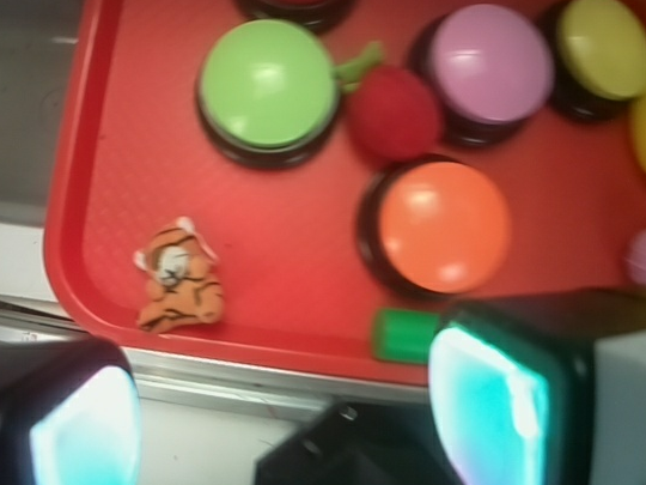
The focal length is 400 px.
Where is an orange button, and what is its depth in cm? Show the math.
Pixel: (445, 220)
Edges: (445, 162), (445, 292)
Apparent span = 292 - 162 = 130 px
Physical span ≈ 7.5 cm
Distance = focal length * physical span / apparent span = 400 * 7.5 / 130 = 23.1 cm
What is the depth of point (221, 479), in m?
0.243
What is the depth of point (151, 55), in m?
0.254
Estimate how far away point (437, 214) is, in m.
0.226
